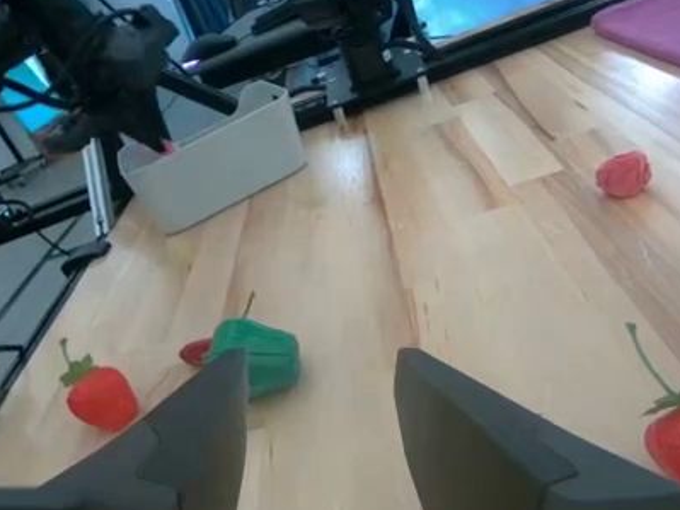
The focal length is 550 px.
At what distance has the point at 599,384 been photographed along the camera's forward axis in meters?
0.27

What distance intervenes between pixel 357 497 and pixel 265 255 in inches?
10.23

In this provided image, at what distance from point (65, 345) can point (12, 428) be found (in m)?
0.09

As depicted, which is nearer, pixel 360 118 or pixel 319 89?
pixel 360 118

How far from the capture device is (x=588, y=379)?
0.882ft

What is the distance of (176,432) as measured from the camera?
0.07m

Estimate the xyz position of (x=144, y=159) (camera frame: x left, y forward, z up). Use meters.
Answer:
(0.227, 0.619, 0.110)

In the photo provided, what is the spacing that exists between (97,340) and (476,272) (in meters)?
0.31

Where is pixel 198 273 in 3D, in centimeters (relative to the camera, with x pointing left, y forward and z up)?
(12.9, 49.0, -1.7)

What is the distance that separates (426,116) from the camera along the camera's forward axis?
0.61 metres

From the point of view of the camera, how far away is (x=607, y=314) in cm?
29.9

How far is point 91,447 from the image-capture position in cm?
33.8

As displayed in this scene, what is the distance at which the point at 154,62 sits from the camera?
49.0 centimetres

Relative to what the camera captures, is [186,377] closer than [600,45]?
Yes

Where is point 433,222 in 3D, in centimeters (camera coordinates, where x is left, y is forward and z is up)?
(-6.9, 43.0, 2.4)

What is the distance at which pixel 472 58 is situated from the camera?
0.69 metres

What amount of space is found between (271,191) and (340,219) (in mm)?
132

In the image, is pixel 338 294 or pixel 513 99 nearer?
pixel 338 294

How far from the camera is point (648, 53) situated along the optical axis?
54.6 cm

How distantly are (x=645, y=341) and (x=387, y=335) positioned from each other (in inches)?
5.17

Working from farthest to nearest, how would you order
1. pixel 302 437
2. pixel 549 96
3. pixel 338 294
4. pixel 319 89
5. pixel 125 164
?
pixel 319 89 > pixel 125 164 > pixel 549 96 > pixel 338 294 > pixel 302 437

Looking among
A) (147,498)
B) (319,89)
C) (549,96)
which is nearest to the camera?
(147,498)

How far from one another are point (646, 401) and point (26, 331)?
0.51 m
